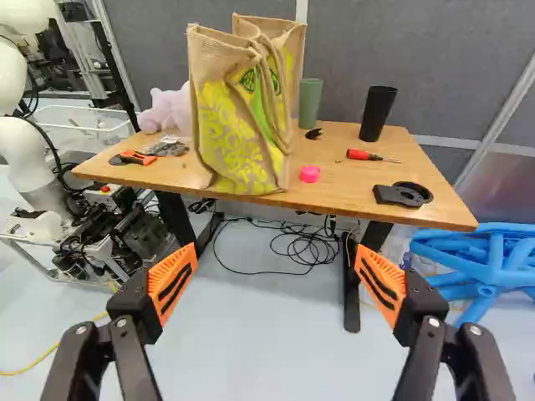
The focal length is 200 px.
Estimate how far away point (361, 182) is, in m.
0.546
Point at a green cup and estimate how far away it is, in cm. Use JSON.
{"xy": [311, 87], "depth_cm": 71.7}
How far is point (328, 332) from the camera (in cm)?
83.6
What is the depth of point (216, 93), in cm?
32.1
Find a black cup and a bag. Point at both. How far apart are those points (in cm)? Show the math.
Black cup: pixel (381, 96), depth: about 62.8 cm
Bag: pixel (242, 98), depth: about 36.8 cm
Difference across the image: about 42.4 cm
Depth difference = 62.8 - 36.8 = 26.0 cm
Distance = sqrt(difference across the image^2 + depth difference^2) = sqrt(42.4^2 + 26.0^2) = 49.7 cm
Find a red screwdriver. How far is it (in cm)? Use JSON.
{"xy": [354, 154], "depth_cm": 63.2}
